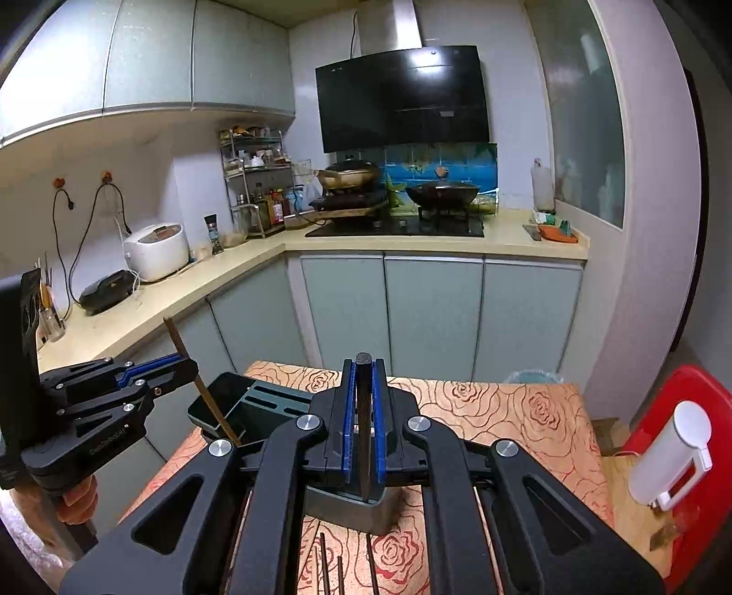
Query: Let me know the depth of the bottles at (x=274, y=208). Answer in m.
Result: roughly 1.402 m
Query: Is the distance from the camera to the spot at pixel (x=316, y=468) greater than the distance to the spot at pixel (x=489, y=100)?
Result: no
Query: Camera-to-spot at pixel (x=166, y=135) range (m)?
Result: roughly 0.865 m
Query: Is the spot at pixel (x=179, y=238) nearer the camera than the spot at pixel (x=385, y=165) is?
Result: yes
